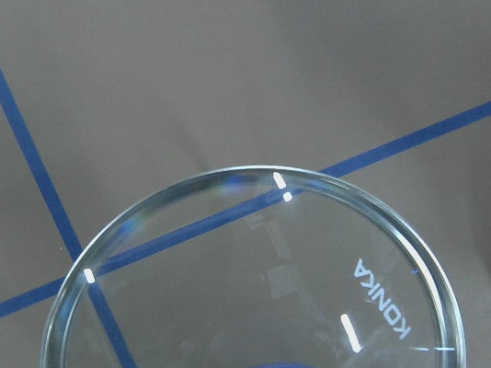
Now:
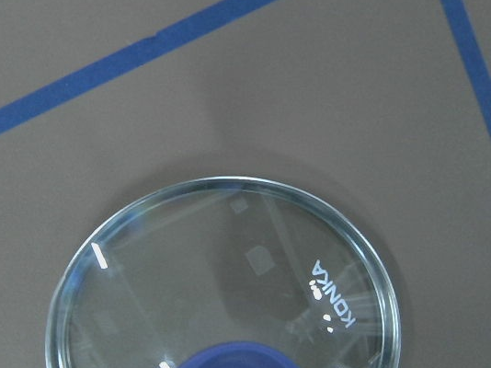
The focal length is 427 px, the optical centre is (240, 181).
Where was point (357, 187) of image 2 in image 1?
out of view
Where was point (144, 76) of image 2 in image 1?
out of view
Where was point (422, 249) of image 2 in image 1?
out of view
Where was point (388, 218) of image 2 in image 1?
out of view
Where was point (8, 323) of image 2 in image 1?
out of view
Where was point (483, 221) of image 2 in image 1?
out of view
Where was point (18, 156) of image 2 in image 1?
out of view
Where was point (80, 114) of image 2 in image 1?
out of view
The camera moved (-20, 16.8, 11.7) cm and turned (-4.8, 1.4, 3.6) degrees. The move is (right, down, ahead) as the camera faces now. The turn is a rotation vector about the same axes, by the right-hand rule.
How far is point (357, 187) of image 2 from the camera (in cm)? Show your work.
Match in image 1: out of view, so can't triangulate
Estimated depth ~ 21.7 cm
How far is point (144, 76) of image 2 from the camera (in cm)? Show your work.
Match in image 1: out of view, so can't triangulate
Estimated depth ~ 20.1 cm
